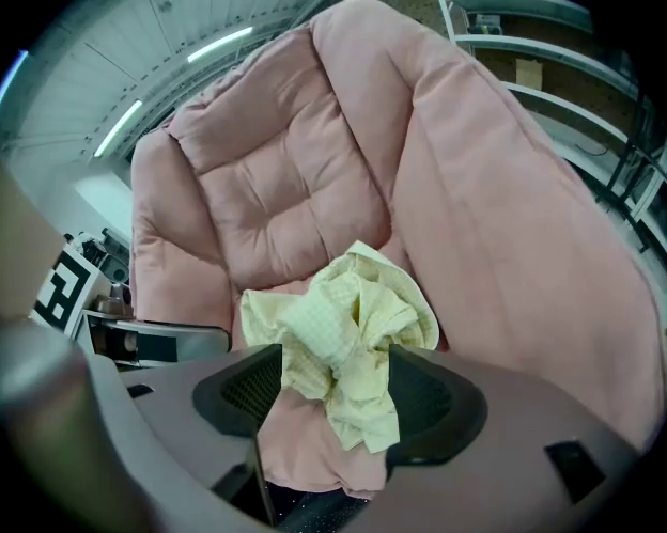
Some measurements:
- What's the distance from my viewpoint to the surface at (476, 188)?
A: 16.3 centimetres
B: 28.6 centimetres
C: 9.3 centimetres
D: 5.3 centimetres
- C
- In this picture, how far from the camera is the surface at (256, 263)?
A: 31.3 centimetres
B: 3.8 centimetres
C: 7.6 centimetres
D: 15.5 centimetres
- A
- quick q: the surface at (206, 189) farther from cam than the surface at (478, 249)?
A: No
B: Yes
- B
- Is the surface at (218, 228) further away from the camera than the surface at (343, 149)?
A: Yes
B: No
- A
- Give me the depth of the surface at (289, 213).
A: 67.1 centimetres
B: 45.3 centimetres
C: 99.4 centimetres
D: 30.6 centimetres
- D
